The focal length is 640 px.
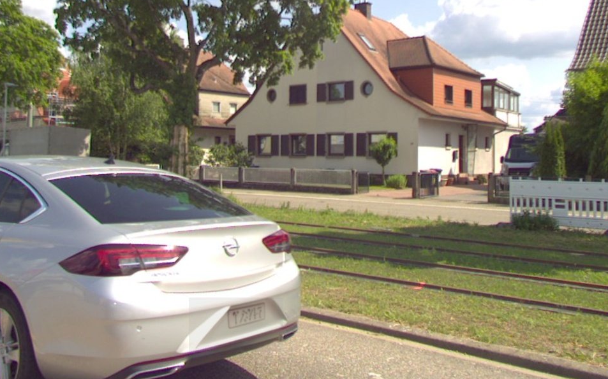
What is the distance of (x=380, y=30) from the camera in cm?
3900

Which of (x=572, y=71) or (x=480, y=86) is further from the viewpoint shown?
(x=480, y=86)

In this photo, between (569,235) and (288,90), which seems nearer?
(569,235)

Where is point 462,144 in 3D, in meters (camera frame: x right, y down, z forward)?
(8.73, -2.49, 36.01)

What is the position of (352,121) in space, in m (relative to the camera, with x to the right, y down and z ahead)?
(2.56, -3.53, 33.92)

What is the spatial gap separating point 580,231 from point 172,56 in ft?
54.5

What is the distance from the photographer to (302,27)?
25338 mm

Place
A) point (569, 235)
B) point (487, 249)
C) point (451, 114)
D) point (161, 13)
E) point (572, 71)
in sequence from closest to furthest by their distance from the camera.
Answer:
point (487, 249)
point (569, 235)
point (161, 13)
point (572, 71)
point (451, 114)

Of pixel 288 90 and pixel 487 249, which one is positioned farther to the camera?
pixel 288 90

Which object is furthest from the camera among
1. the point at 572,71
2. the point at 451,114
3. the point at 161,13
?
the point at 451,114

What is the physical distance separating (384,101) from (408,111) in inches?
58.1

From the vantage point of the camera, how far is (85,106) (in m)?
36.1

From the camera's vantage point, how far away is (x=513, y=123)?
41595 mm

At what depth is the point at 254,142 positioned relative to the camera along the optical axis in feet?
125

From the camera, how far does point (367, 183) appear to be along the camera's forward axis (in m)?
31.8

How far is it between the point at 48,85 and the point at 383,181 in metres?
18.9

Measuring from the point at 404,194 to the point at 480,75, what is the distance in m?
12.8

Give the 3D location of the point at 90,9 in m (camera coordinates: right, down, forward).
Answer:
(-8.74, -7.14, 25.01)

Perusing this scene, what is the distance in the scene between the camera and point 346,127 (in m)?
34.2

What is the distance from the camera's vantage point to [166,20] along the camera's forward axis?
2744 centimetres

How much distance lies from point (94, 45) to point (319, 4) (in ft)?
31.0

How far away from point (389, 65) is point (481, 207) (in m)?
14.5

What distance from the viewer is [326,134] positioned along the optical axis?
115ft
